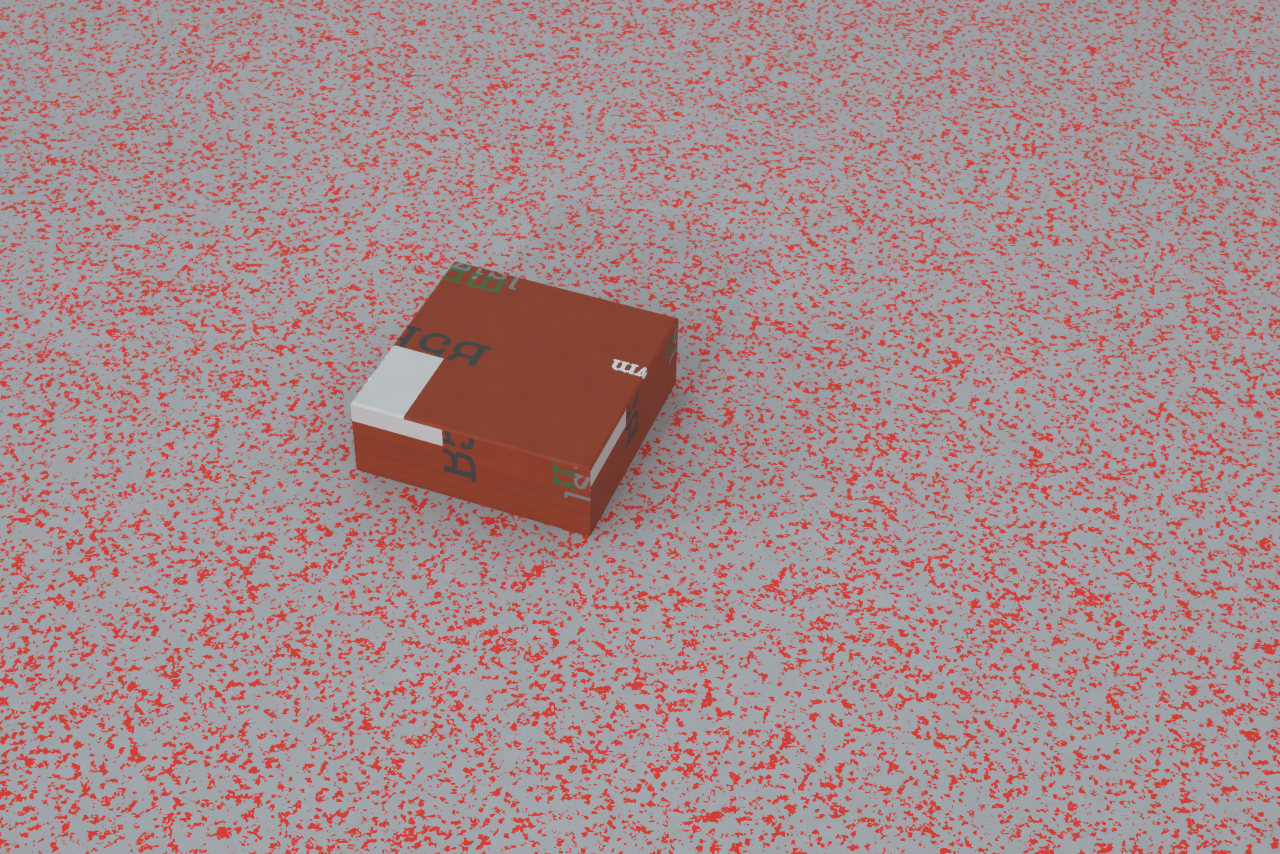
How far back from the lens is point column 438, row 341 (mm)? 653 millimetres
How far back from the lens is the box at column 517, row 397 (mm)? 634 millimetres
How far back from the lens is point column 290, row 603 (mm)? 608 millimetres
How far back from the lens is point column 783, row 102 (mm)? 808 millimetres
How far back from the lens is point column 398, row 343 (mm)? 651 millimetres
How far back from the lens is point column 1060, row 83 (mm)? 822 millimetres
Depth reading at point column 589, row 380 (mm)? 640 millimetres
